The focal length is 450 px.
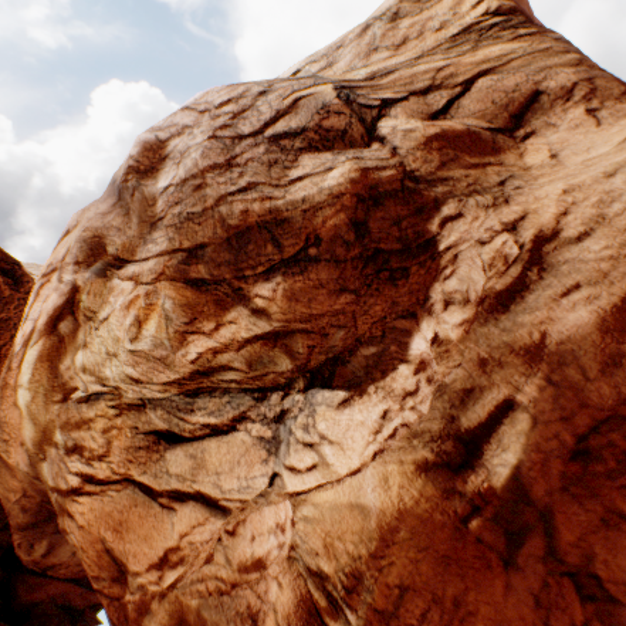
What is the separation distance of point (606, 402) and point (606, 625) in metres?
3.49

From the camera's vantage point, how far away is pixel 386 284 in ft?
34.4

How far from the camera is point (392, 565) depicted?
7.26 metres

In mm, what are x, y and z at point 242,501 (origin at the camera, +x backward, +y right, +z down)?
(-9134, -1481, 3941)

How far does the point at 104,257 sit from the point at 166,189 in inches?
116

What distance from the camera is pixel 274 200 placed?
11.6 meters

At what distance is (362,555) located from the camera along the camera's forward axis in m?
7.41

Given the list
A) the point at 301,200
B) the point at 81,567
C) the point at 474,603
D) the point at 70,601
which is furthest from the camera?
the point at 70,601

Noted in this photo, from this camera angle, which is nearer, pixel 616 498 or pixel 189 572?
pixel 616 498

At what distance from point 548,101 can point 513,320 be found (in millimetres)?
7685

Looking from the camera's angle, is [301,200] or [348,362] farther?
[301,200]

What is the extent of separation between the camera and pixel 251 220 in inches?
461

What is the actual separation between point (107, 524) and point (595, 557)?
10.2m

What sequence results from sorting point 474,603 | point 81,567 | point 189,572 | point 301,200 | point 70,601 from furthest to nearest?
point 70,601, point 81,567, point 301,200, point 189,572, point 474,603

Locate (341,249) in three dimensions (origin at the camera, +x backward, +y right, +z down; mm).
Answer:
(-10881, 661, -1465)

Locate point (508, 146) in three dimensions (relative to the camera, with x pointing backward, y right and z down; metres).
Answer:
(-12.36, 5.13, -4.30)

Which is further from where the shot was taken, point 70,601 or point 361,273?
point 70,601

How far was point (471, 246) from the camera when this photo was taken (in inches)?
378

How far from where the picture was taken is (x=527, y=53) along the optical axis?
1453cm

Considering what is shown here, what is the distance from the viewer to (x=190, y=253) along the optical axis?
12728 millimetres

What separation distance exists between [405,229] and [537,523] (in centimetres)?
657

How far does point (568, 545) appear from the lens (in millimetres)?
7255

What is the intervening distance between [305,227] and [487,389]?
559cm
